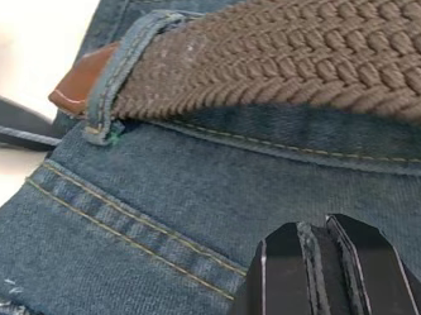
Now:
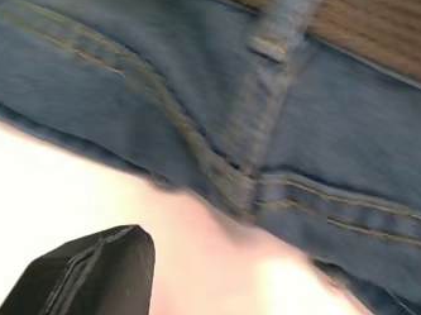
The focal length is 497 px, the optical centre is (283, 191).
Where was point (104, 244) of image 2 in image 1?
on the gripper
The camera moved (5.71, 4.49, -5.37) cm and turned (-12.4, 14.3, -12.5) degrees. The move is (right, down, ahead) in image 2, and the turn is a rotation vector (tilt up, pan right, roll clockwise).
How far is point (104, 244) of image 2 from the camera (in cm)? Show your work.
In image 1: it moves with the camera, so can't triangulate
Depth ≈ 8.1 cm
